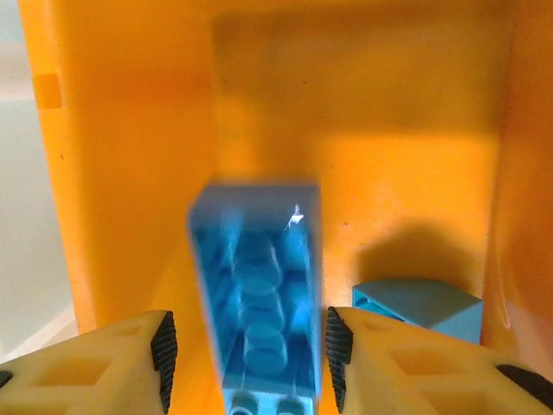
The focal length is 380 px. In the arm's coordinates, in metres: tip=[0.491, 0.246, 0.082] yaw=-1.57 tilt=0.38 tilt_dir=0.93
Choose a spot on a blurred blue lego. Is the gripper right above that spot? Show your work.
Blurred blue lego: at (258, 289)
Spot straight below the gripper: (270, 289)
Error right in the picture: about -0.003 m
Error up in the picture: about -0.001 m
Picture right, in the arm's axes = (cos(yaw), sin(yaw)) = (cos(-1.57), sin(-1.57)) = (0.001, -1.000)
Picture up, in the arm's axes = (-sin(yaw), cos(yaw)) = (1.000, 0.001)
Move = error right * picture right + error up * picture up = -0.003 * (0.001, -1.000) + (-0.001) * (1.000, 0.001) = (-0.001, 0.003) m
Target = tip + move = (0.491, 0.246) + (-0.001, 0.003) = (0.490, 0.249) m
Distance to move = sqrt((-0.001)^2 + 0.003^2) = 0.003 m
Lined up (within 0.02 m)? 0.003 < 0.02, so yes
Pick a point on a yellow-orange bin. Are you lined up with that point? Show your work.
Yellow-orange bin: at (128, 144)
Spot straight below the gripper: (270, 289)
Error right in the picture: about -0.032 m
Error up in the picture: about 0.044 m
Picture right, in the arm's axes = (cos(yaw), sin(yaw)) = (cos(-1.57), sin(-1.57)) = (0.001, -1.000)
Picture up, in the arm's axes = (-sin(yaw), cos(yaw)) = (1.000, 0.001)
Move = error right * picture right + error up * picture up = -0.032 * (0.001, -1.000) + 0.044 * (1.000, 0.001) = (0.044, 0.032) m
Target = tip + move = (0.491, 0.246) + (0.044, 0.032) = (0.535, 0.278) m
Distance to move = sqrt(0.044^2 + 0.032^2) = 0.054 m
Lined up (within 0.02 m)? 0.054 >= 0.02, so no
